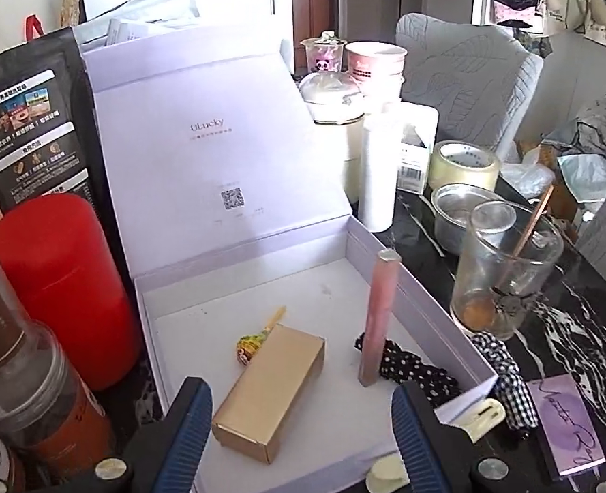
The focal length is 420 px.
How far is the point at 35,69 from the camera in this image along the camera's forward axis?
291 millimetres

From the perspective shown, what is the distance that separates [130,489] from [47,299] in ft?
0.746

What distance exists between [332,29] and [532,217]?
3901 millimetres

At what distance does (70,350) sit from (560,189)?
1.953 meters

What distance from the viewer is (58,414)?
21.6 centimetres

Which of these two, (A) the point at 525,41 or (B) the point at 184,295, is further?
(A) the point at 525,41

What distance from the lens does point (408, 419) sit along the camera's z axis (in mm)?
99

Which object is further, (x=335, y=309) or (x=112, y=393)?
(x=335, y=309)

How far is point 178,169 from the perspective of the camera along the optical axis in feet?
1.283

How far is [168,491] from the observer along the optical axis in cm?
7.3

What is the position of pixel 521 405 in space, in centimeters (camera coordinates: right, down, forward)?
(17.2, 12.1, 27.8)

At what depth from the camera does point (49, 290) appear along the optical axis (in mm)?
245

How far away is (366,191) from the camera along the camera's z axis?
0.467m

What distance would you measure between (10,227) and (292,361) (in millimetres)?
238

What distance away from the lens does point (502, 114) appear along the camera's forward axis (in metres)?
0.629

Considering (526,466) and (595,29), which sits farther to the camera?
(595,29)

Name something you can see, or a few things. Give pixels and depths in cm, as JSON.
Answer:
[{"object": "red canister", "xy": [61, 281], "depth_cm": 25.1}, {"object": "gingham scrunchie", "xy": [511, 377], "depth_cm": 29.3}, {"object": "gold box", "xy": [269, 404], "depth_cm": 27.2}, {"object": "open lilac box", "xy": [443, 322], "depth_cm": 31.8}, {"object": "pink tube", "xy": [378, 316], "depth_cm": 27.3}, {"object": "purple card", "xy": [572, 425], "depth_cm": 26.5}]

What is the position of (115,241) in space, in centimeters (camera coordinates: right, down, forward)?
(-18.8, -0.8, 39.1)
